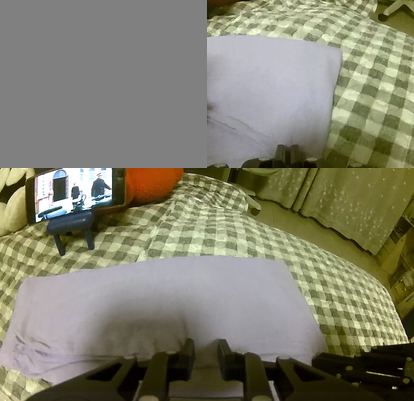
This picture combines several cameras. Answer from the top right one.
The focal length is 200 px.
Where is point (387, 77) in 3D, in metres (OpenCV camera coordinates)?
(0.097, -0.009, 0.244)

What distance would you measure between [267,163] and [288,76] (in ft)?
0.453

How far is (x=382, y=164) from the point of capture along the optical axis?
0.539 ft

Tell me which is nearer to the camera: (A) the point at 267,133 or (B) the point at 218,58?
(A) the point at 267,133

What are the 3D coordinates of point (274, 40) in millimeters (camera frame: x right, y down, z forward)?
(-46, -59, 265)

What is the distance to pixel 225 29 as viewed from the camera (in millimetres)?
325

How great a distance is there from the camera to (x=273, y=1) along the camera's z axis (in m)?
0.406

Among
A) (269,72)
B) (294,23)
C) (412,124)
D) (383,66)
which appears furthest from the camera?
(294,23)

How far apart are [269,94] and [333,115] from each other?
0.223ft

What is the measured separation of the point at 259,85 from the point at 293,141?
0.247 feet

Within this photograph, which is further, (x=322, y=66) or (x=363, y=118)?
(x=322, y=66)

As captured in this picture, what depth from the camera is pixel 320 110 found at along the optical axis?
19.2 cm

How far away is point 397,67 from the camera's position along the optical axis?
0.259 meters

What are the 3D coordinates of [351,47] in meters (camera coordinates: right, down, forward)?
(0.059, -0.052, 0.288)

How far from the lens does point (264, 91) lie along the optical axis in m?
0.206

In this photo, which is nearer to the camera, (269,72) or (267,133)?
(267,133)

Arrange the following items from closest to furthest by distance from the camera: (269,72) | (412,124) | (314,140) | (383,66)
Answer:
(314,140), (412,124), (269,72), (383,66)

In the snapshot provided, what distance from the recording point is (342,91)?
0.738 ft

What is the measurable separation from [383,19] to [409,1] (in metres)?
0.288

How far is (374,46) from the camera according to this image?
29.2 centimetres

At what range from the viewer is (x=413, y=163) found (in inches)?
6.45

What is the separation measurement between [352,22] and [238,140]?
0.274 meters

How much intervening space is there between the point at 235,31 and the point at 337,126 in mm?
231
